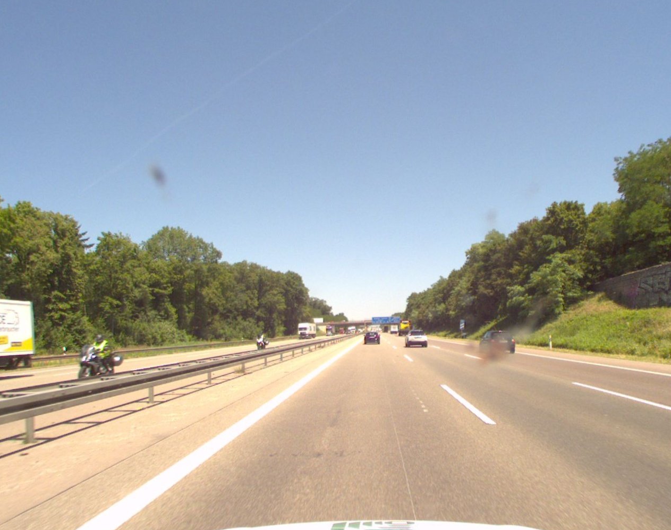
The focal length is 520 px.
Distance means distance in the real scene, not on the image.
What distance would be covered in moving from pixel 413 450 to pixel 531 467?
1.50 metres

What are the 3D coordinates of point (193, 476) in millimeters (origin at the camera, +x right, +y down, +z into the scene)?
(-1501, 2231, 5388)

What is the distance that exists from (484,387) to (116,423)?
8792mm

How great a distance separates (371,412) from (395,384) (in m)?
5.05

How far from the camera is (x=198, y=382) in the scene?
16.0 metres

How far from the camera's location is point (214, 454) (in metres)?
6.25

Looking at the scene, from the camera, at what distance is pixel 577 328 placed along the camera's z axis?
40.7 meters

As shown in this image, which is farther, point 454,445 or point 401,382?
point 401,382

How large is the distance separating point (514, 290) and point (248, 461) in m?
54.1

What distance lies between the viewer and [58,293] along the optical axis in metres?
70.3

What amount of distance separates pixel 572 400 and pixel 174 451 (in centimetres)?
810

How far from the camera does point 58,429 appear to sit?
27.4ft

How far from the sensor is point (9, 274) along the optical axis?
244ft

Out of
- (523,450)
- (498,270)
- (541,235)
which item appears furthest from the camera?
(498,270)

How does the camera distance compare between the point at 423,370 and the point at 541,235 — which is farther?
the point at 541,235

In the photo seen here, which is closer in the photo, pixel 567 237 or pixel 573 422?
pixel 573 422

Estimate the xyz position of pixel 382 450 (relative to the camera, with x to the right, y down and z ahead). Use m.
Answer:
(0.61, 2.33, 6.29)

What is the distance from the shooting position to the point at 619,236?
4829 centimetres

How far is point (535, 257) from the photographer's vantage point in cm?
5868

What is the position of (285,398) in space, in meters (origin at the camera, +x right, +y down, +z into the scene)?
(-1.12, 3.06, 11.70)

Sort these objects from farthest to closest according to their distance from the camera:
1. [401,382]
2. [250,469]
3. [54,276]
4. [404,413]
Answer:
[54,276]
[401,382]
[404,413]
[250,469]

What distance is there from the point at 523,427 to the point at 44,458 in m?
6.64

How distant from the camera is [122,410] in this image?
10270mm
